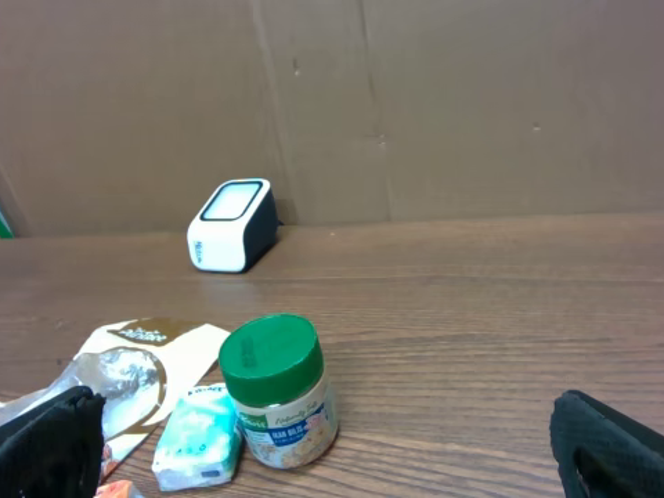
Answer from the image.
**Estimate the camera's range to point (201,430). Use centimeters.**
31.0 cm

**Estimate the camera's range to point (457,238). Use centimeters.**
56.4 cm

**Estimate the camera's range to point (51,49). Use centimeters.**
70.7 cm

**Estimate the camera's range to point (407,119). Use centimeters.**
57.9 cm

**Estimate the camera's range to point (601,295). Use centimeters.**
40.8 cm

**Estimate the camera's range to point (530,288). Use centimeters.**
43.9 cm

